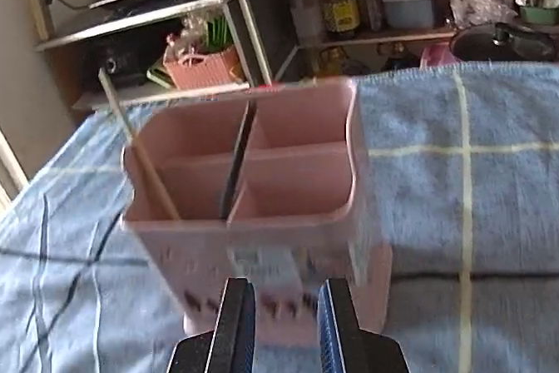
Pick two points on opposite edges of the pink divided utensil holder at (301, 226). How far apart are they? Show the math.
Real span ≈ 16.9 cm
Edge pixels: (230, 98), (279, 343)
Span in pixels = sqrt((279 - 230)^2 + (343 - 98)^2) = 250 px
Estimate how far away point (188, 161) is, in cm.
32.4
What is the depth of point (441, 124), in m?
0.49
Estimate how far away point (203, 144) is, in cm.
35.8
